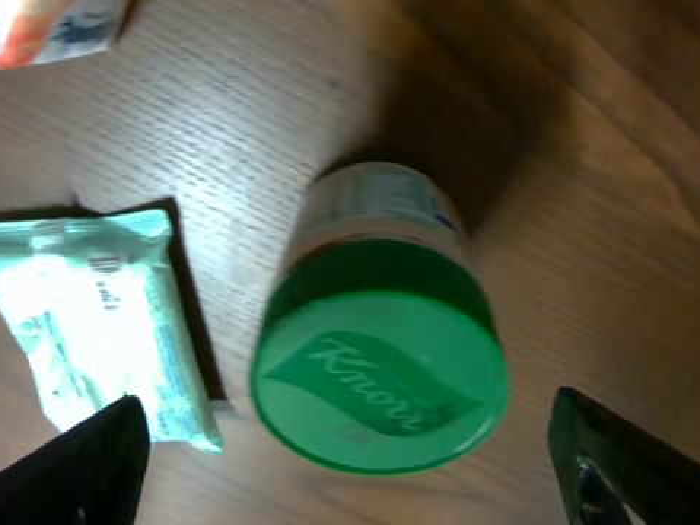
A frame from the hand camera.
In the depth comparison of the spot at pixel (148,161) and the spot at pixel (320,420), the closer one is the spot at pixel (320,420).
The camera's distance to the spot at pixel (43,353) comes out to 206 mm.
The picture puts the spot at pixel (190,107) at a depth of 168 mm.
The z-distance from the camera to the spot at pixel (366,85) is 161 mm.
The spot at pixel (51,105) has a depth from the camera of 169 mm.
